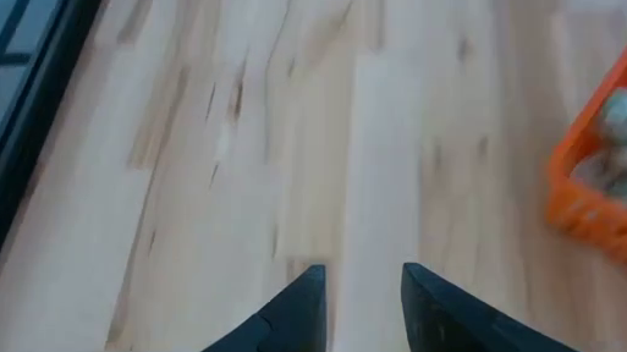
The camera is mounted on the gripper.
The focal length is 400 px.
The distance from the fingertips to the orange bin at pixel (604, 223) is 12.3 cm.
